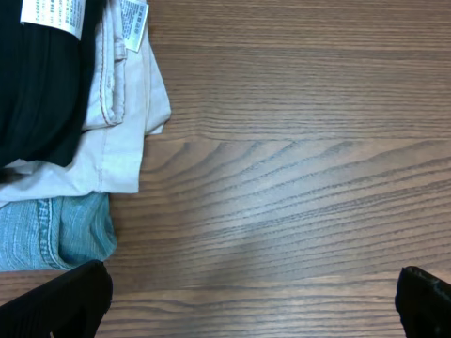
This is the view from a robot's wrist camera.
Q: Which vertical adjustment, up or down in the camera picture, aims the jaws straight at the white tag at (x=47, y=15)?
A: down
B: up
A: B
Q: How far must the arm move sideways so the gripper is aligned with the white tag at (x=47, y=15)?
A: left 11.1 centimetres
B: right 11.1 centimetres
A: A
Q: Would the gripper still be short of the white tag at (x=47, y=15) after advancing 26 centimetres in the direction it points?
A: No
B: Yes
A: A
